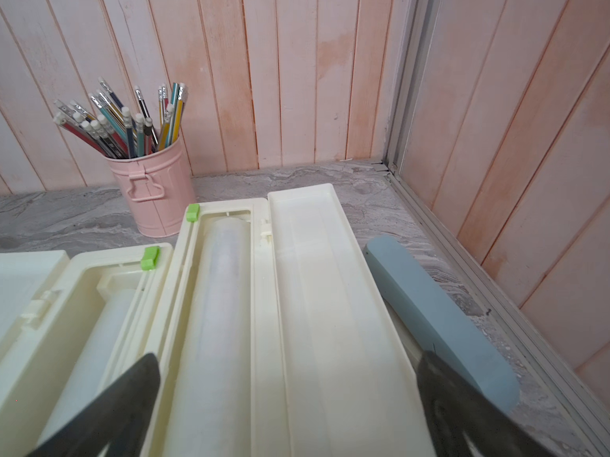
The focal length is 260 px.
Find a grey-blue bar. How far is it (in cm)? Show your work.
Pixel: (439, 311)
Edges: (417, 345), (459, 308)
Size in pixels = sqrt((459 - 417)**2 + (345 - 308)**2) = 56 px
True size ~ 4.5 cm
Depth = focal length * true size / size in pixels = 260 * 4.5 / 56 = 20.9 cm
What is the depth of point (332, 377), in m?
0.16
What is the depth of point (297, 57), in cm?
44.4
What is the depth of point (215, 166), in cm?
53.6
